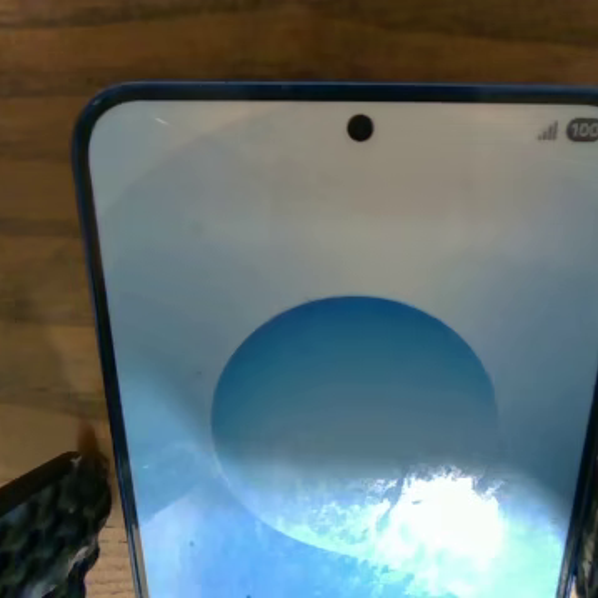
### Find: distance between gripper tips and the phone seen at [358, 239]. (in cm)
4.7 cm

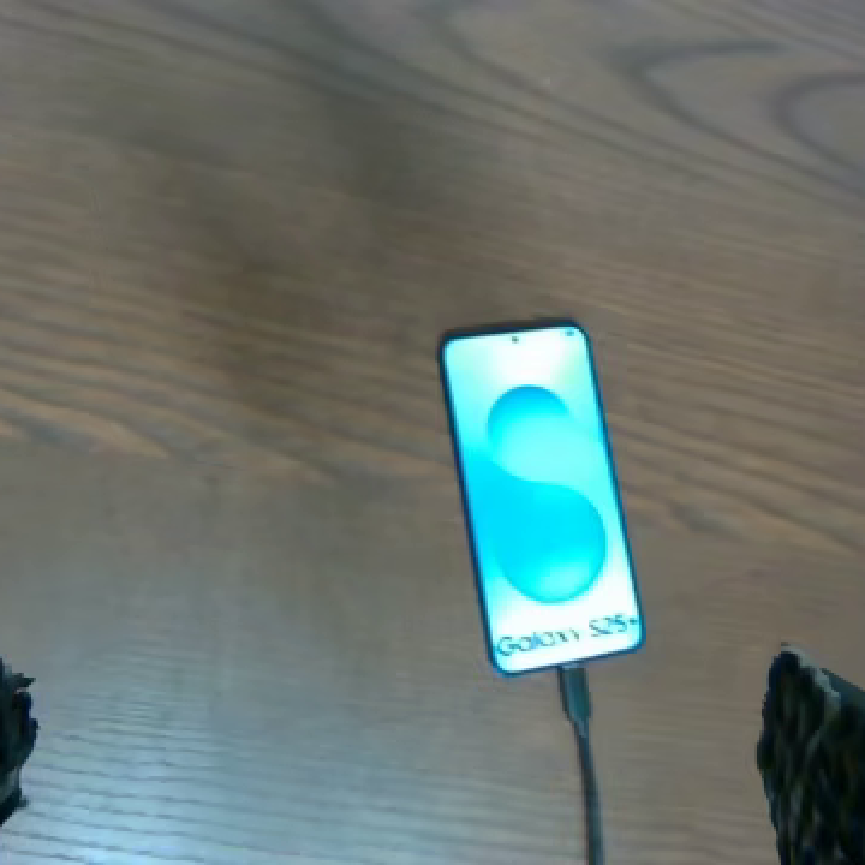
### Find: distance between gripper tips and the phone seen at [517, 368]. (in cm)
28.8 cm

